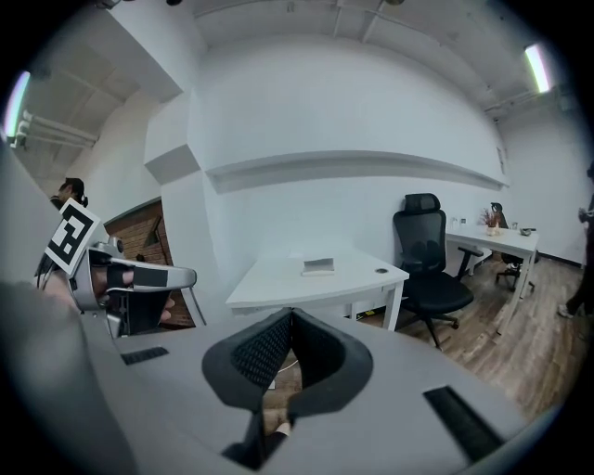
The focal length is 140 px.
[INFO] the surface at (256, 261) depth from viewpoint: 41.5 inches
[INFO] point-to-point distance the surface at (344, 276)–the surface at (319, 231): 19.5 inches
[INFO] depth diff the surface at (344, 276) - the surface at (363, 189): -15.9 inches
